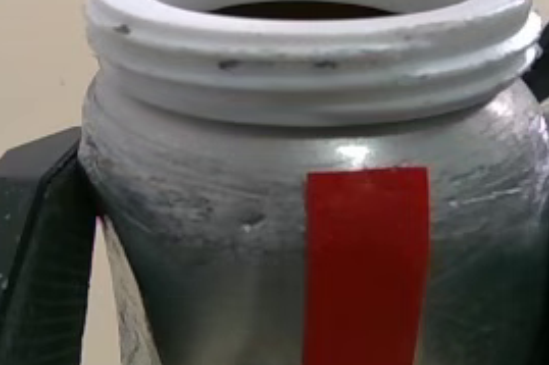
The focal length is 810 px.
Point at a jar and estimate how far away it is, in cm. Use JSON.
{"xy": [319, 284], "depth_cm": 6.6}
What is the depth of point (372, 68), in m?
0.07
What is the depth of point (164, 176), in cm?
7.2
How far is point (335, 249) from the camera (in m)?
0.07
